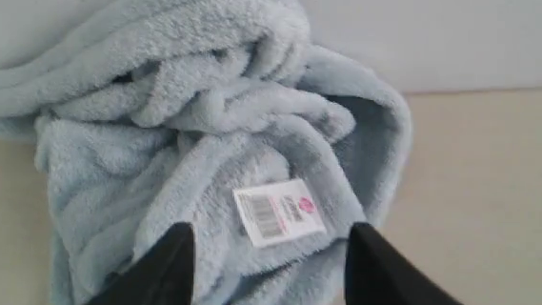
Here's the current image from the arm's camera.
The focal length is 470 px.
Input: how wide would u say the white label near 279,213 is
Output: Somewhere near 3.7 centimetres.
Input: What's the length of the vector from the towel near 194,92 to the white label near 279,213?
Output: roughly 7.2 centimetres
